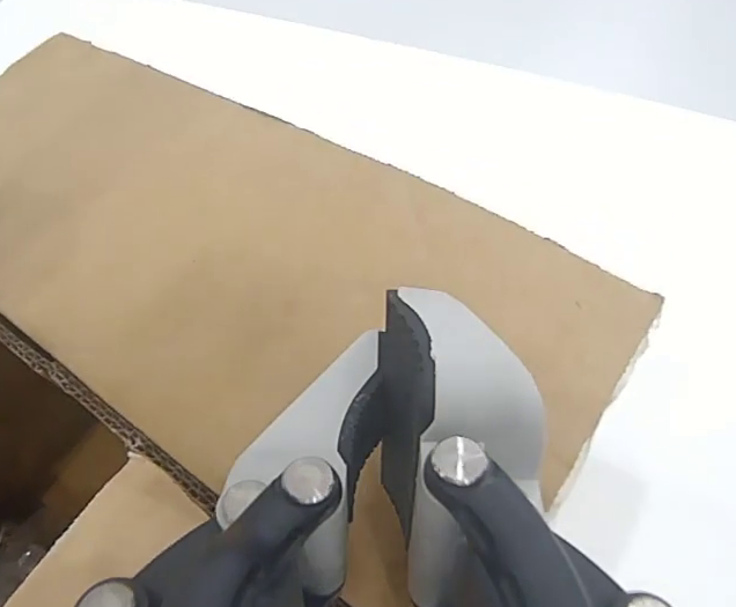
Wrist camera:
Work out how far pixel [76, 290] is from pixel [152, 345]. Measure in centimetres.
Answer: 3.8
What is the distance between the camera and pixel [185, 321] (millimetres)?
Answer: 177
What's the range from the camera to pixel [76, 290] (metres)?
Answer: 0.189
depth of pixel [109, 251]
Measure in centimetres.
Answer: 19.6
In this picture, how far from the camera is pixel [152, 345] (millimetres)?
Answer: 174
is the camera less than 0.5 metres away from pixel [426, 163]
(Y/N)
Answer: Y
